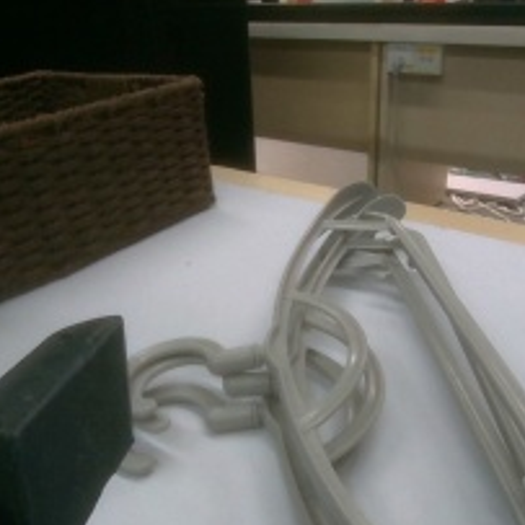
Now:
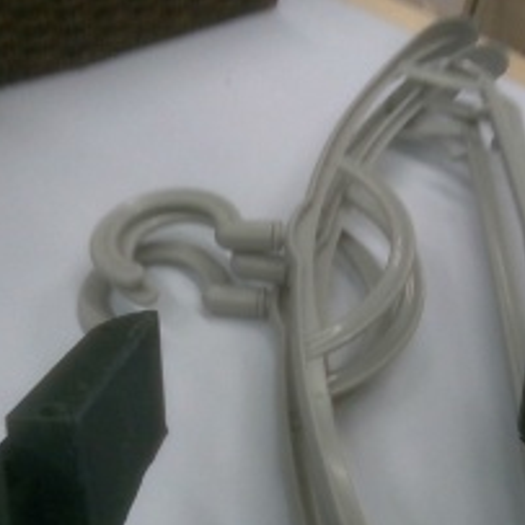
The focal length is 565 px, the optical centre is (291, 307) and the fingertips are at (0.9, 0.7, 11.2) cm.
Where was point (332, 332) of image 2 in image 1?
[318, 414]
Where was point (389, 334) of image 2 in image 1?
[363, 411]
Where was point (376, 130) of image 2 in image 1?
[316, 271]
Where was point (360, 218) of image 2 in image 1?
[320, 335]
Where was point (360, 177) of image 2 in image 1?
[312, 302]
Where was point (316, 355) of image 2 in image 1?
[309, 429]
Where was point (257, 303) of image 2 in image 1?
[252, 414]
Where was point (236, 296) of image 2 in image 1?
[233, 412]
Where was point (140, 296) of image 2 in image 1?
[153, 424]
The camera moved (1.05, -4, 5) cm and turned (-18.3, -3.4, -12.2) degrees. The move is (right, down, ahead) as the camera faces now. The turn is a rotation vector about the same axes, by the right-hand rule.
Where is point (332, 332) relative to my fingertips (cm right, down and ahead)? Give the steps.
Same point in image 1: (318, 414)
Lens distortion: small
Without the rotation = (318, 414) rotated by (18.3, 3.4, 12.2) degrees = (347, 240)
Disparity in y = 240 - 332 = -92 px
Pixels from centre = 240 - 307 = -67 px
Depth = (focal length × move down - pixels from centre × move ahead) / disparity = (565 × (-4) - (-67) × 5) / (-92) = (-2260 - (-335)) / (-92) = -1925 / (-92) = 20.9 cm
Right of the camera = (x - centre x) × depth / focal length = (332 - 291) × 20.9 / 565 = 1.5 cm
Down from the camera = (y - centre y) × depth / focal length = (332 - 307) × 20.9 / 565 = 0.9 cm
From the fingertips = (right, down, depth) - fingertips = (1.5, 0.9, 20.9) - (0.9, 0.7, 11.2) = (0.6, 0.2, 9.7) cm
Between the fingers? no
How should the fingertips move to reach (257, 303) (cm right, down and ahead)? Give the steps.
Same point in image 1: (252, 414)
Lens distortion: small
Without the rotation = (252, 414) rotated by (18.3, 3.4, 12.2) degrees = (283, 226)
Disparity in y = 226 - 303 = -77 px
Pixels from centre = 226 - 307 = -81 px
Depth = (focal length × move down - pixels from centre × move ahead) / disparity = (565 × (-4) - (-81) × 5) / (-77) = (-2260 - (-405)) / (-77) = -1855 / (-77) = 24.1 cm
Right of the camera = (x - centre x) × depth / focal length = (257 - 291) × 24.1 / 565 = -1.5 cm
Down from the camera = (y - centre y) × depth / focal length = (303 - 307) × 24.1 / 565 = -0.2 cm
From the fingertips = (right, down, depth) - fingertips = (-1.5, -0.2, 24.1) - (0.9, 0.7, 11.2) = (-2.4, -0.9, 12.9) cm
Between the fingers? no
